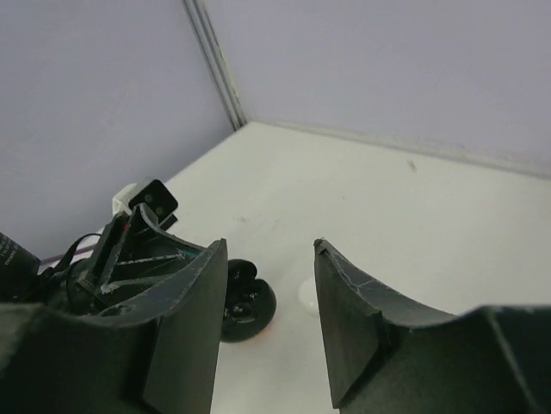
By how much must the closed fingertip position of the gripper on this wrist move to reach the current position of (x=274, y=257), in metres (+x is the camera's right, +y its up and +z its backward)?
(0.000, -0.053, -0.329)

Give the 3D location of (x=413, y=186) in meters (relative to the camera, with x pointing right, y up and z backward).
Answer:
(0.209, 0.032, -0.506)

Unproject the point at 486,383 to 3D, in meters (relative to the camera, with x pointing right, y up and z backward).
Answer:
(0.024, -0.019, -0.037)

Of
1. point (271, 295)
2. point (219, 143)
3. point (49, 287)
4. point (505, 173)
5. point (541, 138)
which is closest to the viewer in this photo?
point (271, 295)

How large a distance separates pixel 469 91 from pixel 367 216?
0.707 ft

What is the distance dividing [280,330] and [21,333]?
1.242ft

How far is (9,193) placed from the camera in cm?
60.1

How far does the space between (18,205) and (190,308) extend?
701 mm

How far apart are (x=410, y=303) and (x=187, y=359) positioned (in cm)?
5.5

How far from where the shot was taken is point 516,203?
0.428 metres

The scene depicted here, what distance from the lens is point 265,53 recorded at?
0.666 meters

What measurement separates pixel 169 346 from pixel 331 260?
0.064 m

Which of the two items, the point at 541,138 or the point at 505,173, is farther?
the point at 505,173

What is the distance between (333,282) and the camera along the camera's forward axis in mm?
105

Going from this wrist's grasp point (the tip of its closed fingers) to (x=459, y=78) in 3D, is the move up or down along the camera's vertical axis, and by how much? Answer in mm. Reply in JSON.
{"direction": "up", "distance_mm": 191}

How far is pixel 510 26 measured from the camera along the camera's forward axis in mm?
372

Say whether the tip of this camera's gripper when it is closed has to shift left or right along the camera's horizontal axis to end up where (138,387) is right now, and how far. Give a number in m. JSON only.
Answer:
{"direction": "left", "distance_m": 0.022}

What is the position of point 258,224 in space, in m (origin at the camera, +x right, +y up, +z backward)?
(-0.027, -0.027, -0.542)

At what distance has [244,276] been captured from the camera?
0.218 meters

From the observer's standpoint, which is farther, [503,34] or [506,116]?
[506,116]

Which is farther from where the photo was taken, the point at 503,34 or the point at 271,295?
the point at 503,34

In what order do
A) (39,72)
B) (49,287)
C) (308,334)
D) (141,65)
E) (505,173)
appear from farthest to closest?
(141,65) > (39,72) > (505,173) > (308,334) > (49,287)

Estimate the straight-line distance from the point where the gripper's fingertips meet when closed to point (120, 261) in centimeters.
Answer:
14.0

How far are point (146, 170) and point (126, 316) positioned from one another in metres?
0.751

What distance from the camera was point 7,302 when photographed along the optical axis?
24.5 cm

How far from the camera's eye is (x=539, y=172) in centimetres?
45.1

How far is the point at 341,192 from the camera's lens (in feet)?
1.783
